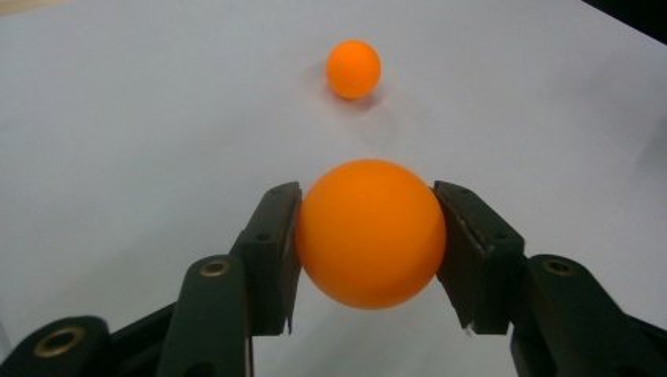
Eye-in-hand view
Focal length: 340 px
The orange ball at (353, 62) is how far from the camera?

22.9 cm.

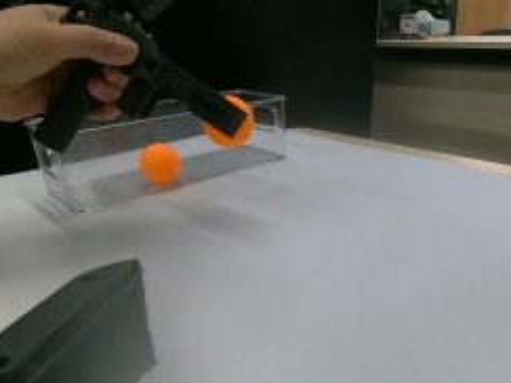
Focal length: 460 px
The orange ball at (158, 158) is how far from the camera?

44.1 cm.

